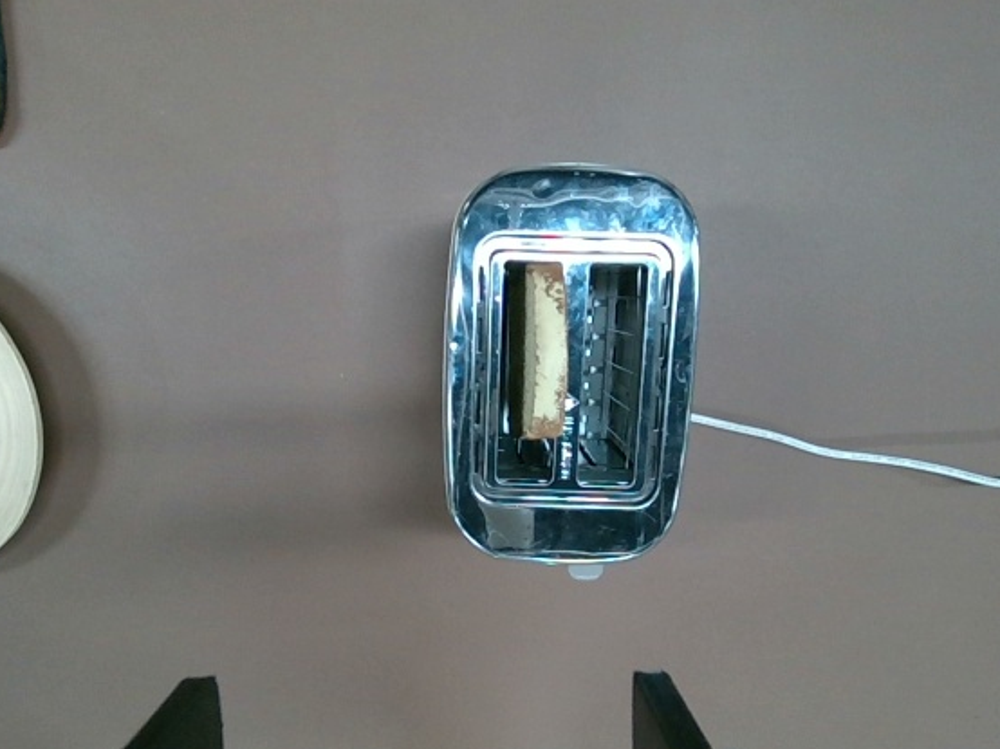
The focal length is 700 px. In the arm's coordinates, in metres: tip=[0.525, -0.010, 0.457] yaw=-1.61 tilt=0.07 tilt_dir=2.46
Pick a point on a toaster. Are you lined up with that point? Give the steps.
Toaster: pixel (569, 403)
Where the gripper would land: (470, 449)
Error right in the picture: about 0.062 m
Error up in the picture: about 0.029 m
Picture right, in the arm's axes = (cos(yaw), sin(yaw)) = (cos(-1.61), sin(-1.61)) = (-0.039, -0.999)
Picture up, in the arm's axes = (-sin(yaw), cos(yaw)) = (0.999, -0.039)
Move = error right * picture right + error up * picture up = 0.062 * (-0.039, -0.999) + 0.029 * (0.999, -0.039) = (0.027, -0.063) m
New position = tip + move = (0.525, -0.010) + (0.027, -0.063) = (0.552, -0.073) m
Distance to move = sqrt(0.027^2 + (-0.063)^2) = 0.069 m
Lined up (within 0.02 m)? 0.069 >= 0.02, so no
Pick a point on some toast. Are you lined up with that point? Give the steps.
Toast: pixel (544, 349)
Where the gripper would land: (470, 449)
Error right in the picture: about 0.043 m
Error up in the picture: about 0.065 m
Picture right, in the arm's axes = (cos(yaw), sin(yaw)) = (cos(-1.61), sin(-1.61)) = (-0.039, -0.999)
Picture up, in the arm's axes = (-sin(yaw), cos(yaw)) = (0.999, -0.039)
Move = error right * picture right + error up * picture up = 0.043 * (-0.039, -0.999) + 0.065 * (0.999, -0.039) = (0.063, -0.045) m
New position = tip + move = (0.525, -0.010) + (0.063, -0.045) = (0.588, -0.055) m
Distance to move = sqrt(0.063^2 + (-0.045)^2) = 0.077 m
Lined up (within 0.02 m)? 0.077 >= 0.02, so no
